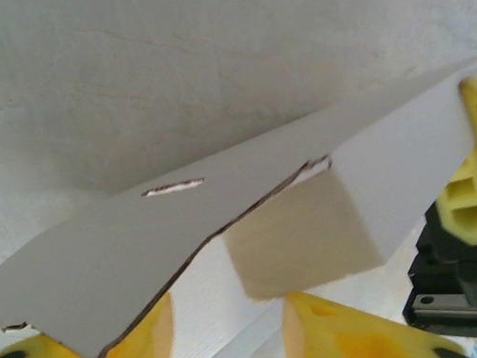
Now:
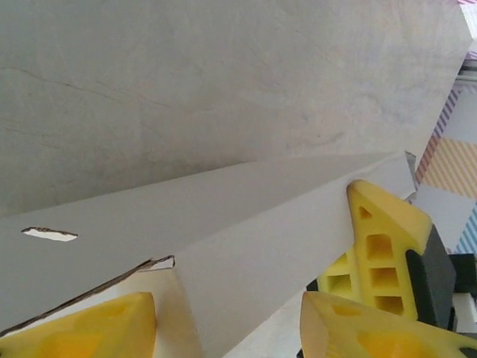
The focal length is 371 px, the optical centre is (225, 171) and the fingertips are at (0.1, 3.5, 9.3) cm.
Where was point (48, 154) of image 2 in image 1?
[137, 116]
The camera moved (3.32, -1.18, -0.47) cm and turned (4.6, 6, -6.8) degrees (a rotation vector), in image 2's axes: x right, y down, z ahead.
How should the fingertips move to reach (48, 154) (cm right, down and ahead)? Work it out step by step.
Match in image 1: (137, 116)
Lens distortion: small
With the camera's turn undone = (137, 116) rotated by (-4.6, -6, 6.8) degrees = (102, 132)
Parallax in x = 102 - 48 = 54 px
Pixels from centre = 102 - 225 = -123 px
Depth = (focal length * move right - pixels from centre * move ahead) / parallax = (371 * 3.32 - (-123) * (-0.47)) / 54 = (1231.72 - 57.81) / 54 = 1173.91 / 54 = 21.7 cm
Right of the camera = (x - centre x) * depth / focal length = (48 - 225) * 21.7 / 371 = -10.4 cm
Down from the camera = (y - centre y) * depth / focal length = (154 - 171) * 21.7 / 371 = -1.0 cm
From the fingertips = (right, down, depth) - fingertips = (-10.4, -1.0, 21.7) - (0.1, 3.5, 9.3) = (-10.5, -4.5, 12.4) cm
Would the fingertips close on that exact spot? no
